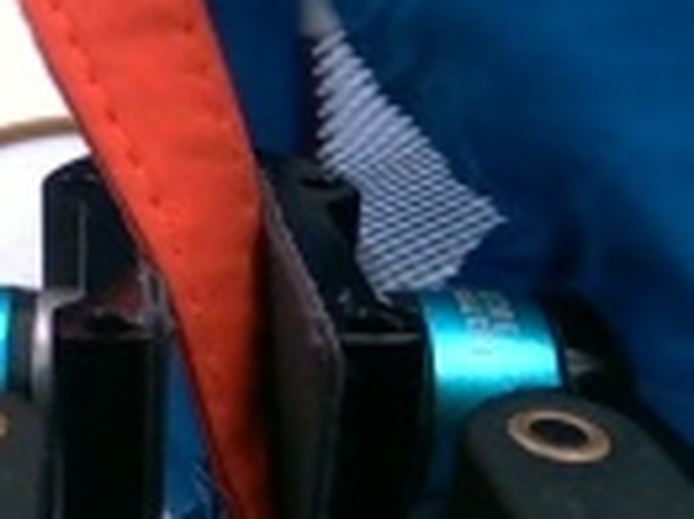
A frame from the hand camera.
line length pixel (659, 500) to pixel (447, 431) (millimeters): 17
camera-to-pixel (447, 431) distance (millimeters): 83
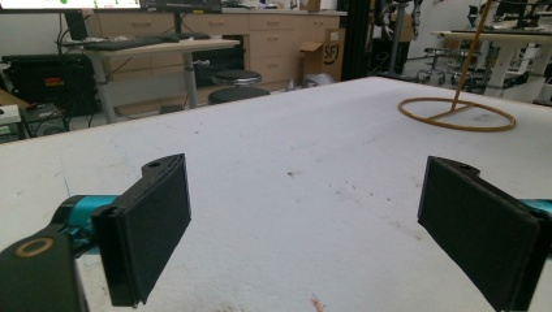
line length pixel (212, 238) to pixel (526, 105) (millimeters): 580
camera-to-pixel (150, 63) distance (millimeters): 2341
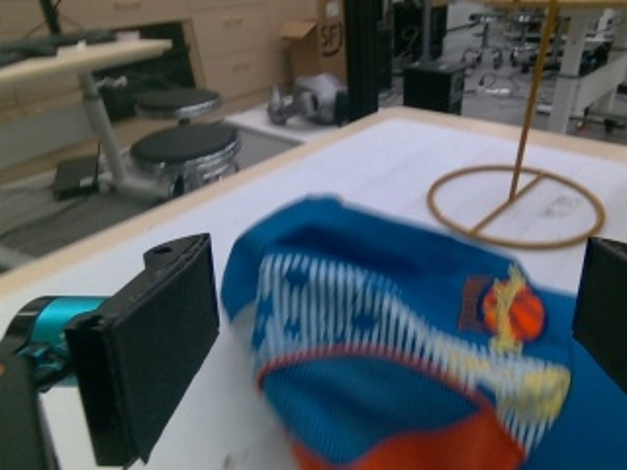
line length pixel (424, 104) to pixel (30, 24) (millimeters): 1963
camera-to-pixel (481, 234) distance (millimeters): 353
